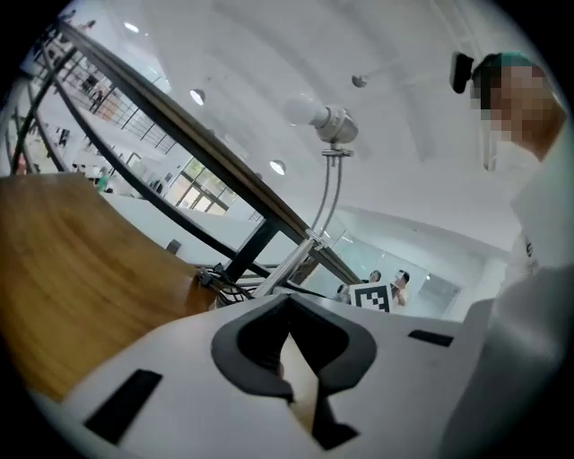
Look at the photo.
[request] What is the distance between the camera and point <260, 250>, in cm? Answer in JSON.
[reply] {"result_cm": 43.5}
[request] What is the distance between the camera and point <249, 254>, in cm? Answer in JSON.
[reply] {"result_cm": 42.3}
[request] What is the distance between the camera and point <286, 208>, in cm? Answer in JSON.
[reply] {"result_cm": 42.1}
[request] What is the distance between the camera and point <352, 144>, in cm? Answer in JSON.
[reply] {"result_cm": 269.1}
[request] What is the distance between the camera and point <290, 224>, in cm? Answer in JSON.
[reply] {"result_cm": 44.1}
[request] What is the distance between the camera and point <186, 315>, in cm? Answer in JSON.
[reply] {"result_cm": 17.5}
